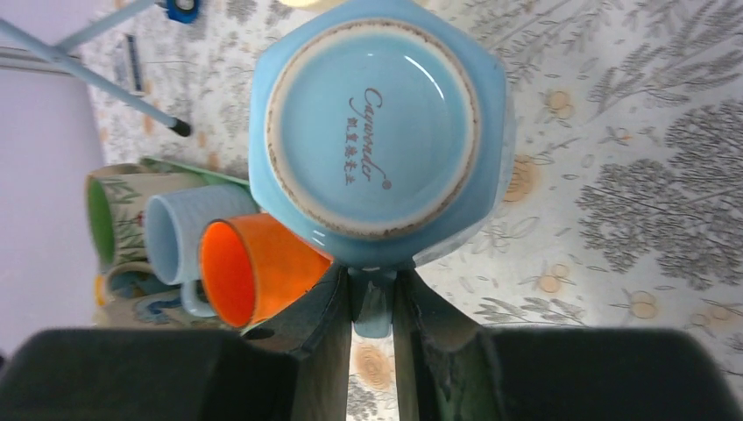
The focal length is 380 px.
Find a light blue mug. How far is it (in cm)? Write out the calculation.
Location: (383, 124)
Edges: (266, 52), (471, 234)
Apparent span = √((471 - 266)² + (234 - 52)²) = 274 px
True span ≈ 6.9 cm
Depth = focal length × true span / apparent span = 380 × 6.9 / 274 = 9.6 cm
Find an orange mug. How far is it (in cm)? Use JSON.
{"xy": [261, 267], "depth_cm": 27.4}
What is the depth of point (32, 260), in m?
0.677
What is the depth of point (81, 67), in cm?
36.9
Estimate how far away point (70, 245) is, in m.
0.722
